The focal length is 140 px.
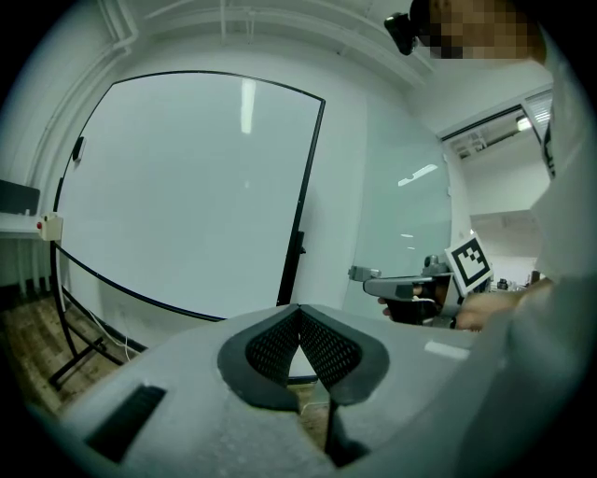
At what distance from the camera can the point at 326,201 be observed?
2.824 feet

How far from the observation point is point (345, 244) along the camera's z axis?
2.924 ft

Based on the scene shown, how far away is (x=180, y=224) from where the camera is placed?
32.5 centimetres

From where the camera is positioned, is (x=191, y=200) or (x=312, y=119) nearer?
(x=191, y=200)

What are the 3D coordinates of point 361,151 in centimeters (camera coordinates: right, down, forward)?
(46.6, -64.2, 90.8)

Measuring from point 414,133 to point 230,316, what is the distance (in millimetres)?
1570

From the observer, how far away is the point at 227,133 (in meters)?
0.35

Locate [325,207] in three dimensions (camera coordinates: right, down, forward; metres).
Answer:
(0.162, -0.186, 0.858)

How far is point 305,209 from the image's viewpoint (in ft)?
2.73

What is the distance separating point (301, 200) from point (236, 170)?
0.22m

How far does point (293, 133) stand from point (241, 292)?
541mm

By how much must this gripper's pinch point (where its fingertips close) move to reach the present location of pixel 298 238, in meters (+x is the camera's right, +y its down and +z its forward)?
(-0.009, -0.050, 0.314)

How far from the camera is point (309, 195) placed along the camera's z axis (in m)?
0.84

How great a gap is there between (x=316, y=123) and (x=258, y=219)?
423 millimetres

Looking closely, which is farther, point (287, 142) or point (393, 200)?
point (393, 200)

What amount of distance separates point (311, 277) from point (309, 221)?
34.1 centimetres

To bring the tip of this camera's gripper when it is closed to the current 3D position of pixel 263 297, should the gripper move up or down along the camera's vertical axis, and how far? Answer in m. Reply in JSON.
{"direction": "down", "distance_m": 0.128}

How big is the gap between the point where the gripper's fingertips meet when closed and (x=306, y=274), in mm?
742

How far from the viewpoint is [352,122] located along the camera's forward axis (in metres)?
0.90

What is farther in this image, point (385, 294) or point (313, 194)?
point (313, 194)

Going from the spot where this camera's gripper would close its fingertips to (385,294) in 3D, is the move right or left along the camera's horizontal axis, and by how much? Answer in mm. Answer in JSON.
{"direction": "right", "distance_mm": 118}

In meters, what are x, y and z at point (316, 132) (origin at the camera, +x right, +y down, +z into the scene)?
(0.064, -0.388, 0.445)

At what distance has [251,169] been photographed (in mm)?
380

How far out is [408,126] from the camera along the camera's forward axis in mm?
756

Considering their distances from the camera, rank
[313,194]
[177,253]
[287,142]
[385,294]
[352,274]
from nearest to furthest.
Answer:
1. [385,294]
2. [177,253]
3. [287,142]
4. [352,274]
5. [313,194]

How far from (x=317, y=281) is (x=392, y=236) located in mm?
506

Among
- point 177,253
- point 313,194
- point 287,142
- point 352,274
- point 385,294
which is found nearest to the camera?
point 385,294
